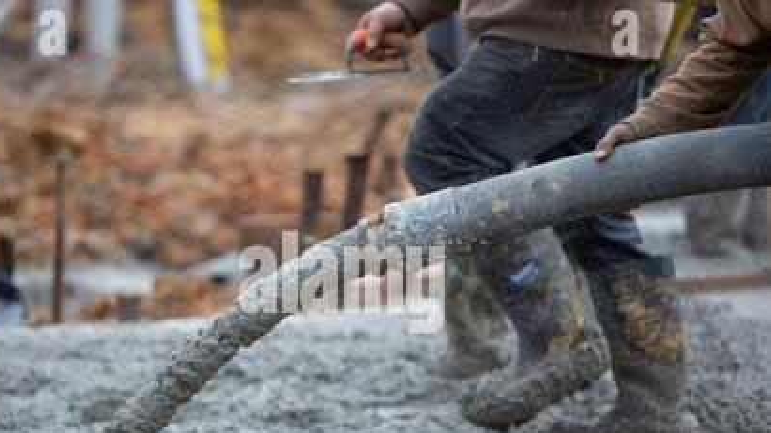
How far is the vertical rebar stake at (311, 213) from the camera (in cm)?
1215.4
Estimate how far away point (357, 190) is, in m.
11.60
